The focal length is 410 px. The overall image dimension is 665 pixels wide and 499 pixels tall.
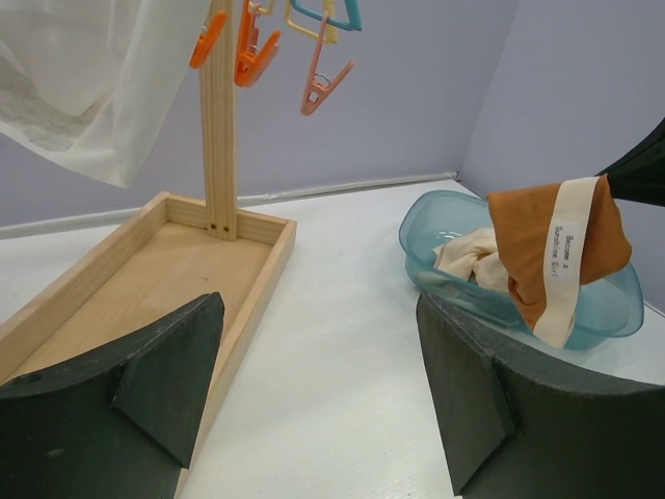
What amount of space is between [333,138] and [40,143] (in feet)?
2.12

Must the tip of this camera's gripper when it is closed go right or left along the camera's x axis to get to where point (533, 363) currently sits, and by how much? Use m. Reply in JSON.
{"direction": "right", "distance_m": 0.046}

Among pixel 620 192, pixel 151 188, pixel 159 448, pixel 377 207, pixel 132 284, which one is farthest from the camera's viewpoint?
pixel 377 207

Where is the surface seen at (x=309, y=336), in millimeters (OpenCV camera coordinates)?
(-35, 108, 544)

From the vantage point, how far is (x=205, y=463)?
389 millimetres

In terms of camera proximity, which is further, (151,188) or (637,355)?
(151,188)

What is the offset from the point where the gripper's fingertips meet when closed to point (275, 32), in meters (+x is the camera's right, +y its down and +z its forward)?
(-0.042, -0.196, 0.177)

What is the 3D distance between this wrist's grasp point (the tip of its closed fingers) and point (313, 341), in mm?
400

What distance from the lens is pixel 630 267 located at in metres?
0.62

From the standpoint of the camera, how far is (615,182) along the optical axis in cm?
41.7

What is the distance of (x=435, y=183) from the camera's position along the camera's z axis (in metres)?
1.03

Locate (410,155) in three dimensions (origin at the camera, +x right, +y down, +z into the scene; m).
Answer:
(0.186, -0.247, 1.004)

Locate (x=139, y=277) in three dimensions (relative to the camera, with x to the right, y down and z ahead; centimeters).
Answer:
(-28.0, 3.1, 57.7)

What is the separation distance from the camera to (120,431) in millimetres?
79

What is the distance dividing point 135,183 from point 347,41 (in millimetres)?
466

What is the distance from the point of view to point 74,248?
24.20 inches

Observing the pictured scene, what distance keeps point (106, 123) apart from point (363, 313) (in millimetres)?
424

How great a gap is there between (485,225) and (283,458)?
551mm

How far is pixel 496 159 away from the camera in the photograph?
3.335 feet

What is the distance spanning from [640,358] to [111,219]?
0.88 m

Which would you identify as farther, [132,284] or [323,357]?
[132,284]

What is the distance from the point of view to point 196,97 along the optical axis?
2.237 ft

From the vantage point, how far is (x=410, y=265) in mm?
623

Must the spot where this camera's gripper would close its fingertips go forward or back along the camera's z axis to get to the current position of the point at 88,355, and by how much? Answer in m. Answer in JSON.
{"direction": "back", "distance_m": 0.063}

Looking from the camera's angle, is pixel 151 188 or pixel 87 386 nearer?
pixel 87 386

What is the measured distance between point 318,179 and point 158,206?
36.5cm

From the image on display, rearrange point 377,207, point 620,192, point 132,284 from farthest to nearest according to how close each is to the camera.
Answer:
point 377,207 → point 132,284 → point 620,192
